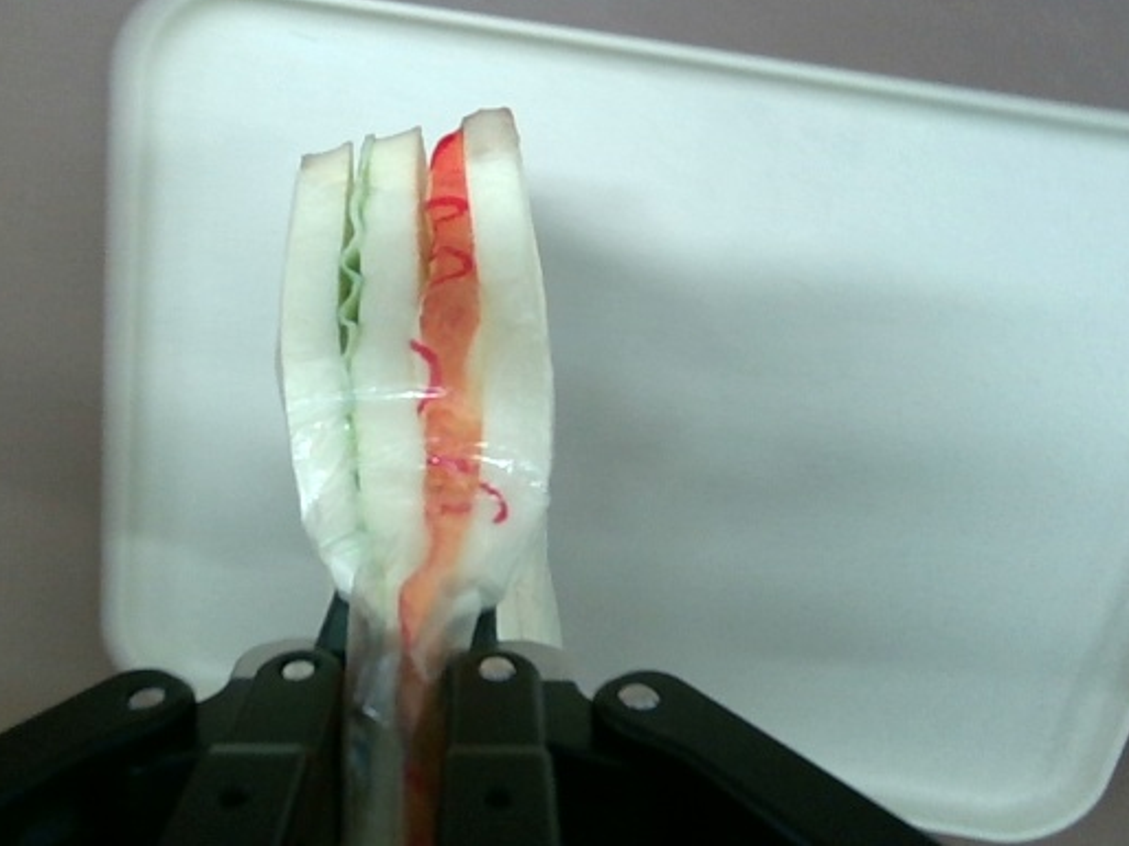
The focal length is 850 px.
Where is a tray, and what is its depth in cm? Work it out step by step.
Position in the image: (868, 313)
Endpoints: (595, 682), (692, 48)
Size in pixels = sqrt((692 - 595)^2 + (682 - 48)^2) = 641 px
True size: about 23.2 cm
Distance from the camera = focal length * true size / size in pixels = 850 * 23.2 / 641 = 30.8 cm
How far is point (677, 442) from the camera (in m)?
0.299
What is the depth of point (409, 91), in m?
0.273
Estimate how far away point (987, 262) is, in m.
0.277
